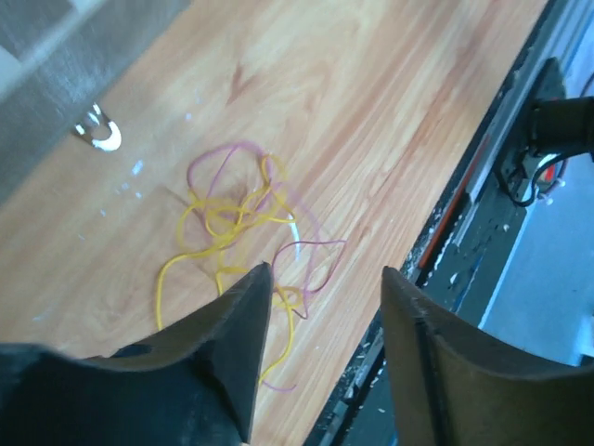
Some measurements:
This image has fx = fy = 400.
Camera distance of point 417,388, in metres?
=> It's 0.087 m away.
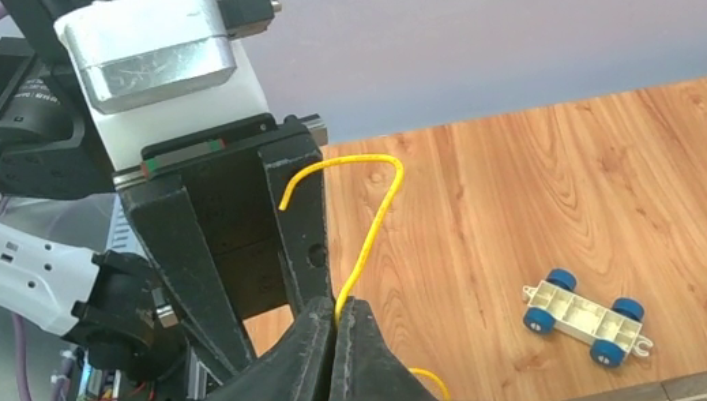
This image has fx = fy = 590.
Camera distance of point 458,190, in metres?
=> It's 0.668 m away.
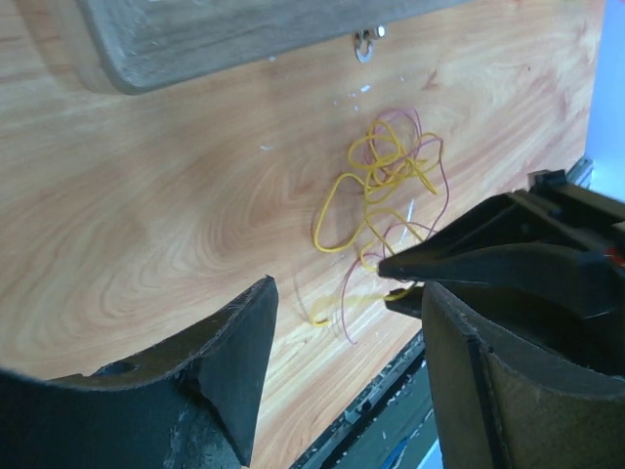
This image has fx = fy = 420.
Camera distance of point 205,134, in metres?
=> It's 0.179 m away.
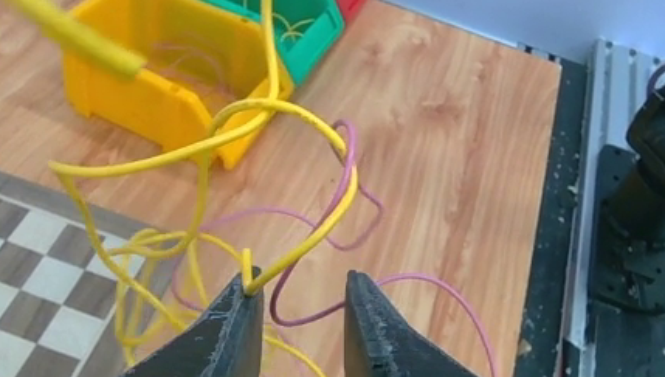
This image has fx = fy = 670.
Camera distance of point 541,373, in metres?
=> It's 0.508 m away.
